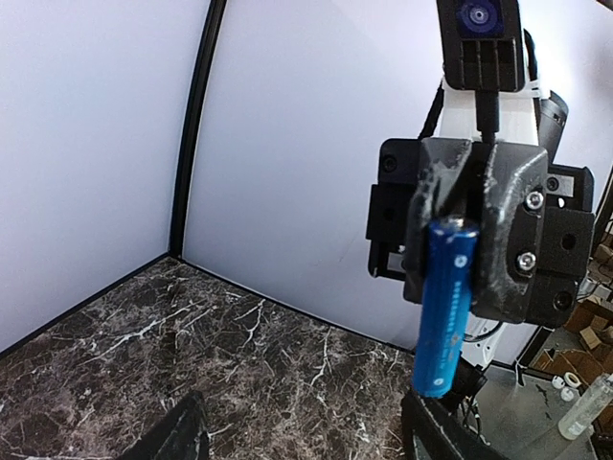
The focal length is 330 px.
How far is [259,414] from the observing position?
18.89 inches

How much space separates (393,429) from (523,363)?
1.556ft

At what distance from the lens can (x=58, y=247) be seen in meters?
0.518

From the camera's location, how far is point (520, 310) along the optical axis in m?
0.092

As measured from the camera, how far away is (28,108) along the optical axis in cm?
36.8

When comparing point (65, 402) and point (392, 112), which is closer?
point (65, 402)

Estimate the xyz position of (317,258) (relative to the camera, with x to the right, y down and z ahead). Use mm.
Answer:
(47, 65, 799)

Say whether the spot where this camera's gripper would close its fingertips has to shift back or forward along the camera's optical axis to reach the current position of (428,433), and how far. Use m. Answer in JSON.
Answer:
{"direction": "back", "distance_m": 0.024}

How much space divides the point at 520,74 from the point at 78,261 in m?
0.735

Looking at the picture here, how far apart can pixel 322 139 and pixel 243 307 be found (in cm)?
41.9

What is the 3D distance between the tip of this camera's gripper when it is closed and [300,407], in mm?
487

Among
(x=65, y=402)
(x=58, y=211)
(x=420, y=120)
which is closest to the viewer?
(x=65, y=402)

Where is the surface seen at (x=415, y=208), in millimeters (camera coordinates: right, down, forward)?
(22, -4, 61)

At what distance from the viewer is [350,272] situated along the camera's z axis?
782mm

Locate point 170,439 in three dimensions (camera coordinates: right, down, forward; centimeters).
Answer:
(-3.0, 5.0, 6.4)

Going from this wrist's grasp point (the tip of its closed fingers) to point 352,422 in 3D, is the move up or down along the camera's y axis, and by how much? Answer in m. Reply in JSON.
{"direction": "down", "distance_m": 0.278}

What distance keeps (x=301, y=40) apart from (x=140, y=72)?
1.171 ft

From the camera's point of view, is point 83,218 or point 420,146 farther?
point 83,218

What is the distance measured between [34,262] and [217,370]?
1.303 feet

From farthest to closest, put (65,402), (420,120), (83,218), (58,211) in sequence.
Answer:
(420,120)
(83,218)
(58,211)
(65,402)

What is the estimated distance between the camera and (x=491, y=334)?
44.1cm

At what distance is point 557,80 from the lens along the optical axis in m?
0.483

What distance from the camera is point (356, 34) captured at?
0.611 meters

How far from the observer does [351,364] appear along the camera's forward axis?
640 mm

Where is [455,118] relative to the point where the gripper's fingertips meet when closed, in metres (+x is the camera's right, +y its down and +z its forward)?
(0.069, -0.106, 0.040)

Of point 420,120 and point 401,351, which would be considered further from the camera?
point 401,351

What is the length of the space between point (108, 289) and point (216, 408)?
1.251ft
